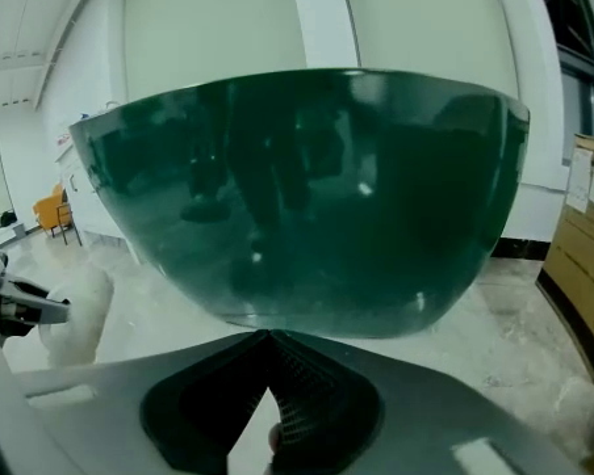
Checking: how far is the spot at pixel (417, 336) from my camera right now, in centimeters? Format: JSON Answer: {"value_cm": 43.5}
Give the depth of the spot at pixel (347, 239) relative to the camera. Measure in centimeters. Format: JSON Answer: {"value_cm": 27.3}
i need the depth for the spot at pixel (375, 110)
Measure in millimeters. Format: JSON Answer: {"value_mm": 182}
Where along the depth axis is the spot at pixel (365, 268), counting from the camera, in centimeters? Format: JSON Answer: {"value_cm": 30.0}
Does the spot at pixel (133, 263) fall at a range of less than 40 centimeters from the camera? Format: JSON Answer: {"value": false}
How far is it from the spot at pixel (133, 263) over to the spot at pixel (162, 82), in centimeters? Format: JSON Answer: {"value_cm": 119.7}
